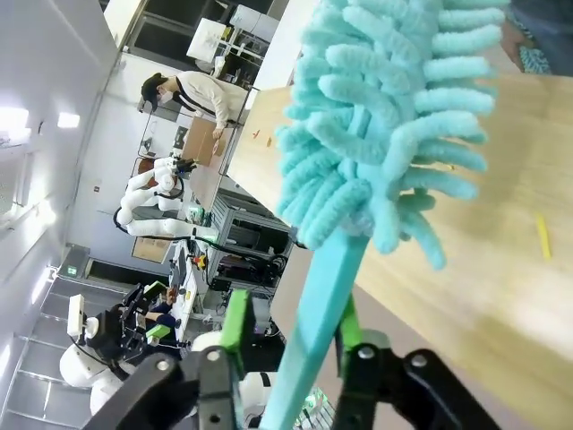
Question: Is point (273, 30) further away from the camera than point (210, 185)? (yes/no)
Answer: Yes

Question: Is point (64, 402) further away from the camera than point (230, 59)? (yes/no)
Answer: No

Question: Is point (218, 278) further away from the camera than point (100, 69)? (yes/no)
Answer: No

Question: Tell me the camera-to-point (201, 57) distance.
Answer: 4.31 m

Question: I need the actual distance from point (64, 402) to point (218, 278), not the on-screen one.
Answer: 2.36 m

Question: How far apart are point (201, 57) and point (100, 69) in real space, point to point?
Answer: 1.70 m

